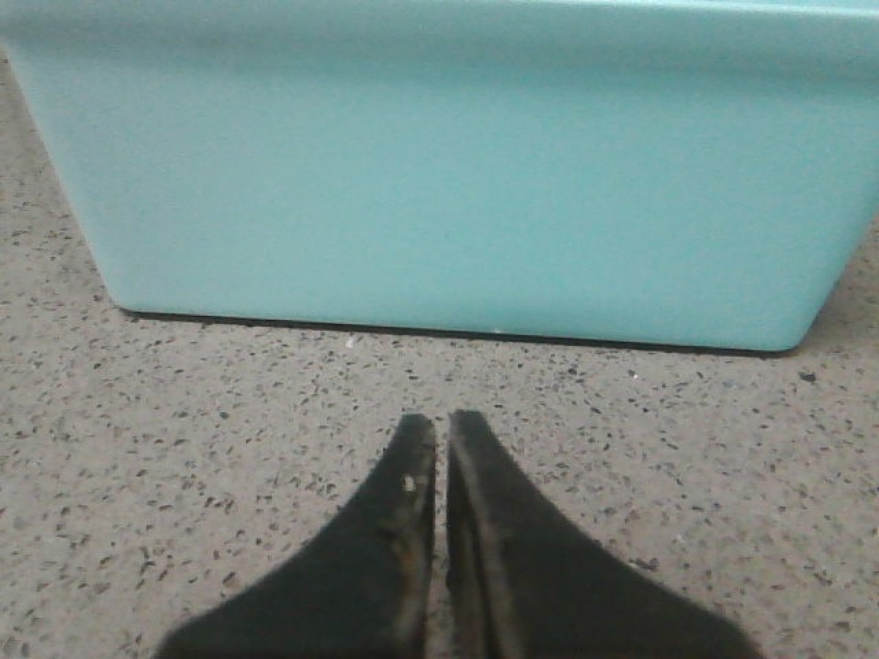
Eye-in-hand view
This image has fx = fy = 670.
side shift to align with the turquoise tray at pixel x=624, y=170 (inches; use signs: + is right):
+1.9
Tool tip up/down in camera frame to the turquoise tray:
up
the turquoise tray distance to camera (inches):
6.8
